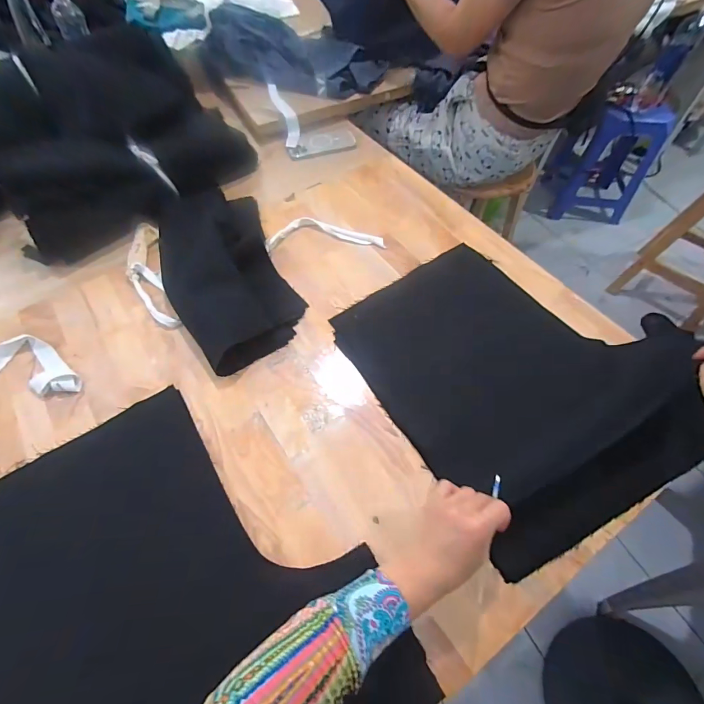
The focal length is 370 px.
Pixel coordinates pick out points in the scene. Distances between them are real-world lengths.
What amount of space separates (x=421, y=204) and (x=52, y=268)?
0.724 meters

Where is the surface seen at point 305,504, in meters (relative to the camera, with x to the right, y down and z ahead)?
(-0.061, 0.198, 0.466)

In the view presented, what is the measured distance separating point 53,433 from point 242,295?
0.333 metres

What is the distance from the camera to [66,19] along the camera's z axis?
88.5cm

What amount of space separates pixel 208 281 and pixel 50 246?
33.0 centimetres

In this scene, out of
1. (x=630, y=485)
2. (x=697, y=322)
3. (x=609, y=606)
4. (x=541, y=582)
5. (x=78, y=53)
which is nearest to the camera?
(x=541, y=582)

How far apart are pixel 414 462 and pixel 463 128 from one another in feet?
2.788

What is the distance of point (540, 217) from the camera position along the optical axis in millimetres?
1876

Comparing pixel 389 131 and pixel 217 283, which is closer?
pixel 217 283

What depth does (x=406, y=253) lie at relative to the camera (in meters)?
0.705

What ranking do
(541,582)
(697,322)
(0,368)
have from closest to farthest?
(541,582) < (0,368) < (697,322)

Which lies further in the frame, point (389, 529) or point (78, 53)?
point (78, 53)

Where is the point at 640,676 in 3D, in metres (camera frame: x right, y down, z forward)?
(0.722, 0.815, 0.917)

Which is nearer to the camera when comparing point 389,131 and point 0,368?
point 0,368

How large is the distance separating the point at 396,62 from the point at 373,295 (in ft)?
2.571

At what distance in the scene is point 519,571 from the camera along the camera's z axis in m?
0.421

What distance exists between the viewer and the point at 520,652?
0.948m

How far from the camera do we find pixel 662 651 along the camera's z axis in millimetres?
885

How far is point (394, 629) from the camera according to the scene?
31.5 centimetres

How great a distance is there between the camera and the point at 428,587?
34.1 centimetres

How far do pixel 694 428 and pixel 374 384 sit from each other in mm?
414

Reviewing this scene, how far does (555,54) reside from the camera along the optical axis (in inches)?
28.37

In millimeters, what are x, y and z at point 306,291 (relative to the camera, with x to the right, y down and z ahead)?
(-81, -105, 648)
